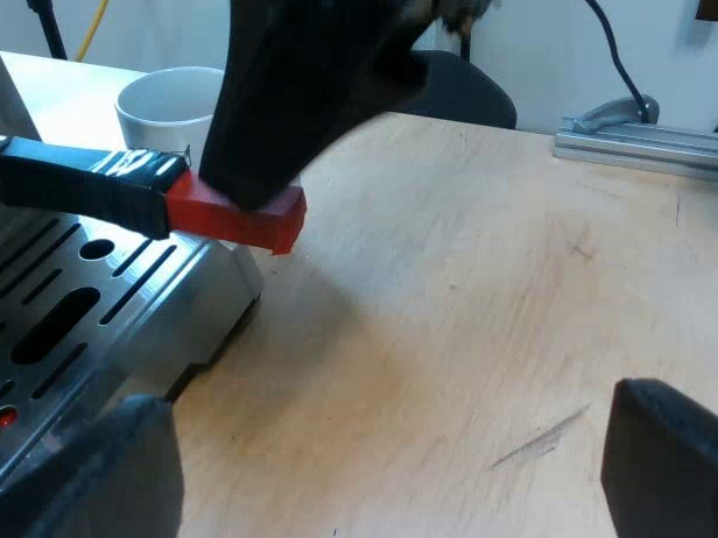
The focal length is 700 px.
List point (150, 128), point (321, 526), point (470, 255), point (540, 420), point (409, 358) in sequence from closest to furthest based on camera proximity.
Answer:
point (321, 526), point (540, 420), point (409, 358), point (150, 128), point (470, 255)

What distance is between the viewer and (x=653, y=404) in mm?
103

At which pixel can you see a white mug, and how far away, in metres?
(161, 99), 0.490 metres

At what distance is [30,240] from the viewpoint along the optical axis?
40.4 cm

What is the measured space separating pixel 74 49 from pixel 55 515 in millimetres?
1521

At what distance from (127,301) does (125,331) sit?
2.8 cm

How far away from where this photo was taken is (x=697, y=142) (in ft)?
1.77

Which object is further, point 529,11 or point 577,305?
point 529,11

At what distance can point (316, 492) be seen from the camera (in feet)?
1.11

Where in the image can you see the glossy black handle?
(81, 182)

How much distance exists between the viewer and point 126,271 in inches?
14.91

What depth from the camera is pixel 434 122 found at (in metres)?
0.62

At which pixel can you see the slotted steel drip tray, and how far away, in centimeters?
[91,292], 37.1 centimeters

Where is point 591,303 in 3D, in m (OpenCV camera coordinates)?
(0.143, 0.021, 0.435)

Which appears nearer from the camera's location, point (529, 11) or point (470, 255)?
point (470, 255)

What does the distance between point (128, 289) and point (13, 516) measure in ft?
0.98

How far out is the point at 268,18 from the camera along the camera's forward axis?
180mm

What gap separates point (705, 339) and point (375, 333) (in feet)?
0.63

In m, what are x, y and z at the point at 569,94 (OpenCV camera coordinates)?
(0.408, -0.338, 1.382)

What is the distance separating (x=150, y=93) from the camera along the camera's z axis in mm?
484
